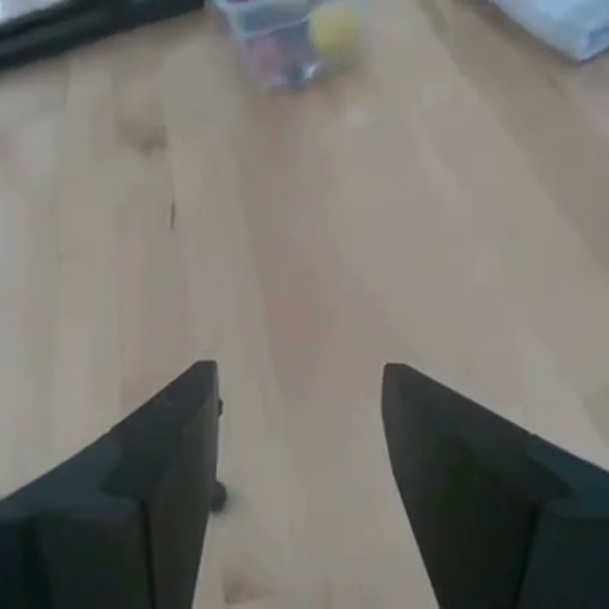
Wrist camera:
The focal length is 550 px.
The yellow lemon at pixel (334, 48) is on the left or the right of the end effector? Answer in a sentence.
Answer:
With respect to the fingers, the yellow lemon at pixel (334, 48) is located on the right.
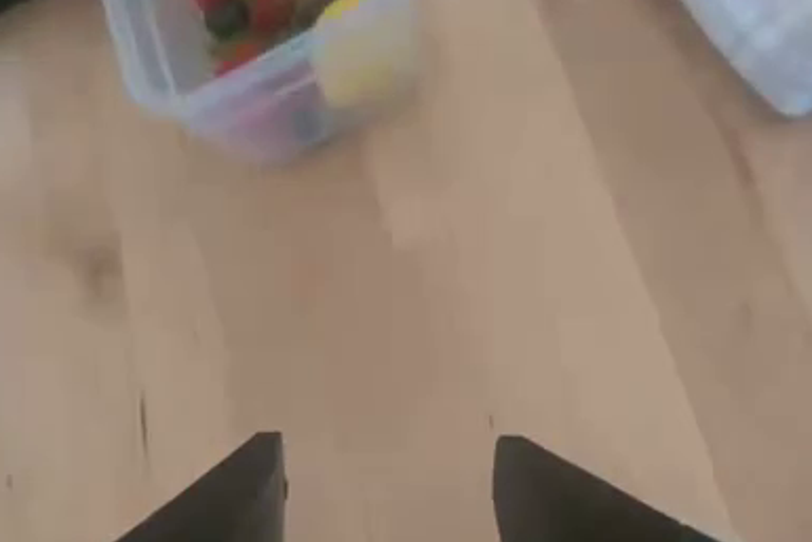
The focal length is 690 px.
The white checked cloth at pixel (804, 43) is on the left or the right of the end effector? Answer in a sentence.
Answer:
With respect to the fingers, the white checked cloth at pixel (804, 43) is located on the right.
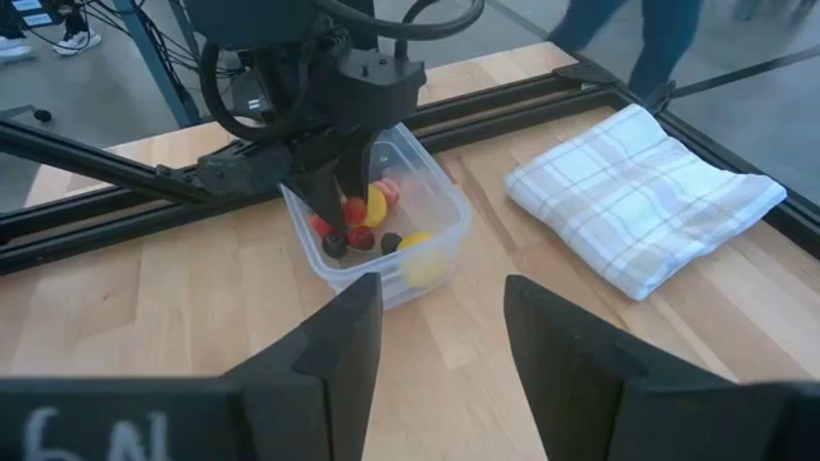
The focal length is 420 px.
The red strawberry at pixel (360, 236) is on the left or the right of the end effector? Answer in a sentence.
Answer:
With respect to the fingers, the red strawberry at pixel (360, 236) is located on the left.
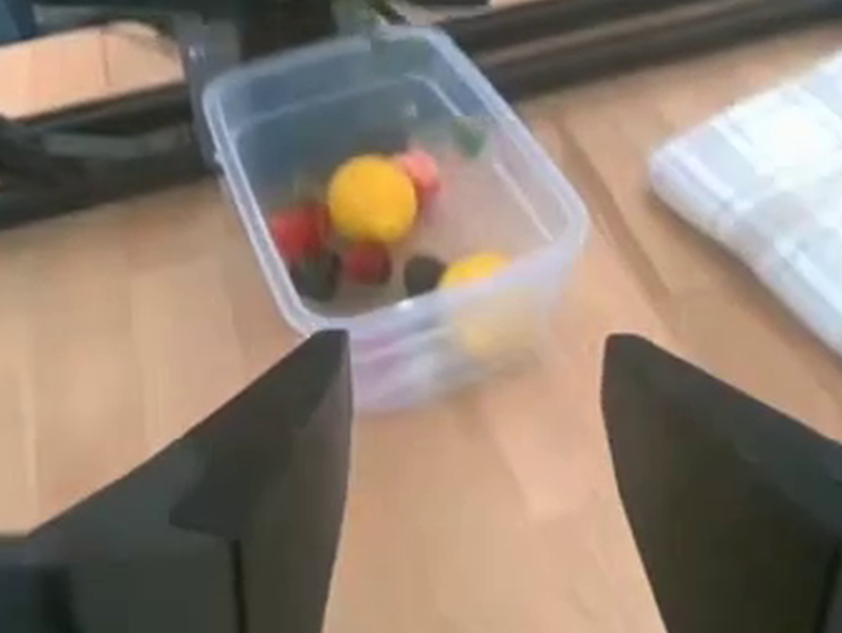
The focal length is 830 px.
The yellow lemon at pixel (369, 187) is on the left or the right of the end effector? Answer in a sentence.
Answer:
With respect to the fingers, the yellow lemon at pixel (369, 187) is located on the left.
